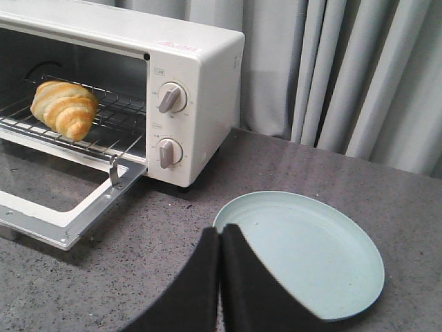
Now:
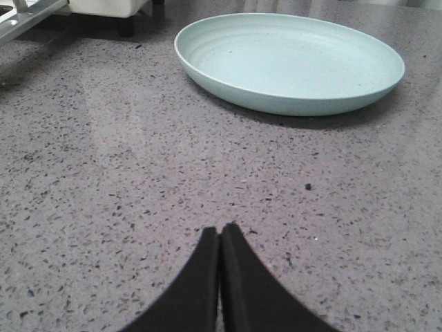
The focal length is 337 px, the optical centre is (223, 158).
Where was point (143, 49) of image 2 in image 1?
[192, 210]
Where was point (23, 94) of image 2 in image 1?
[102, 253]
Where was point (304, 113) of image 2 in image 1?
hidden
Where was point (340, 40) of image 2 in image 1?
[346, 231]
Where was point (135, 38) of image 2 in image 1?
[188, 194]
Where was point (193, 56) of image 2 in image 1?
hidden
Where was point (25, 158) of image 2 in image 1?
[96, 322]
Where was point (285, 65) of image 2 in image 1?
[296, 248]
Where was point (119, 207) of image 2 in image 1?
out of view
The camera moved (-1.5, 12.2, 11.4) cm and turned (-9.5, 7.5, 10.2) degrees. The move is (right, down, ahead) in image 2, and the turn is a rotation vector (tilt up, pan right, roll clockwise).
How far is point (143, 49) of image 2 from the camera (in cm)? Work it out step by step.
Same point in image 1: (192, 210)
Lens distortion: small
Without the rotation = (192, 210) rotated by (9.5, -7.5, -10.2) degrees = (152, 163)
Disparity in y = 163 - 49 = 114 px
Pixels from centre = 163 - 158 = 5 px
Depth = (focal length × move down - pixels from centre × move ahead) / disparity = (337 × 12.2 - 5 × 11.4) / 114 = (4111.4 - 57) / 114 = 4054.4 / 114 = 35.6 cm
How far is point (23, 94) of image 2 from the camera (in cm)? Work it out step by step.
Same point in image 1: (102, 253)
Lens distortion: small
Without the rotation = (102, 253) rotated by (9.5, -7.5, -10.2) degrees = (70, 222)
Disparity in y = 222 - 94 = 128 px
Pixels from centre = 222 - 158 = 64 px
Depth = (focal length × move down - pixels from centre × move ahead) / disparity = (337 × 12.2 - 64 × 11.4) / 128 = (4111.4 - 729.6) / 128 = 3381.8 / 128 = 26.4 cm
